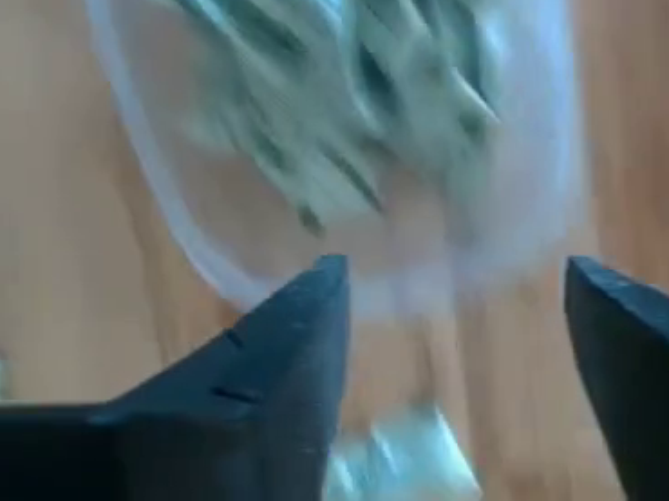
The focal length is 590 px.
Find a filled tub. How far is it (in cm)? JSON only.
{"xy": [545, 120], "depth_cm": 16.6}
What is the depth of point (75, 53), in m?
0.18
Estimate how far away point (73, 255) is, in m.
0.18
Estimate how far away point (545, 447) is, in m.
0.17
